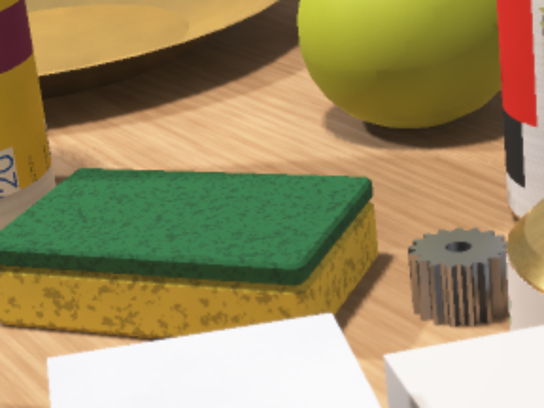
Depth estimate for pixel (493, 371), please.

The photo places pixel (493, 371) at a depth of 11.3 inches.

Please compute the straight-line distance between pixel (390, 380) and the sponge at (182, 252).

In the real scene, pixel (390, 380) and the sponge at (182, 252) are separated by 4.1 inches, point to point.

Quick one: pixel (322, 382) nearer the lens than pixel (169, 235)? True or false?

true

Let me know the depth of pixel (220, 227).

From where the picture was taken, pixel (220, 227) is about 15.7 inches away.

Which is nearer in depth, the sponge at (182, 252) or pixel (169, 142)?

In the depth comparison of the sponge at (182, 252) and pixel (169, 142), the closer one is the sponge at (182, 252).

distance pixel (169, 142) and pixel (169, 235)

The distance from pixel (169, 142) to pixel (169, 235) is 5.9 inches.

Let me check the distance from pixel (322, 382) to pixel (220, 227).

Measured point to point, pixel (322, 382) and pixel (220, 227) are 5.8 inches apart.

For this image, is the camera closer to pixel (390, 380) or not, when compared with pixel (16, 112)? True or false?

true

